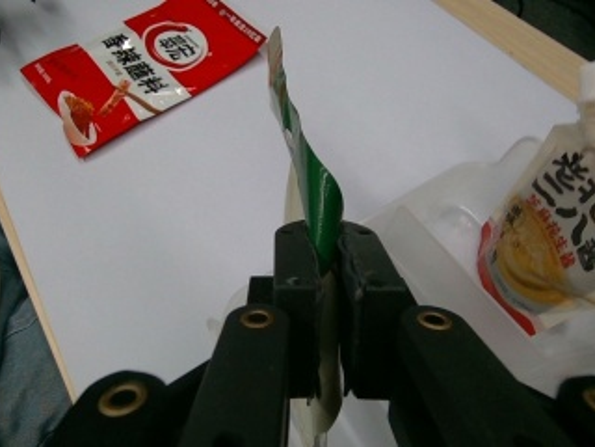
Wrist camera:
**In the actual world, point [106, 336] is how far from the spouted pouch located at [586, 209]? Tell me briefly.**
The actual distance between point [106, 336] and the spouted pouch located at [586, 209] is close to 32.0cm.

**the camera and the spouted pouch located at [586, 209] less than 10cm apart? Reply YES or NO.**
NO

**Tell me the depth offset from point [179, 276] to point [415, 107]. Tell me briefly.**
How much farther point [415, 107] is than point [179, 276] from the camera: 8.0cm.

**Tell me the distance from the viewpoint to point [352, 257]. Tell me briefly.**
The estimated depth of point [352, 257] from the camera is 8.9cm.

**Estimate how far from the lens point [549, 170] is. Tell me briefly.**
From the lens, point [549, 170] is about 22.9cm away.

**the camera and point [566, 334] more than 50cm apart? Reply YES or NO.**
NO

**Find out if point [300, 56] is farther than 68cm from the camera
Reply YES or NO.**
NO

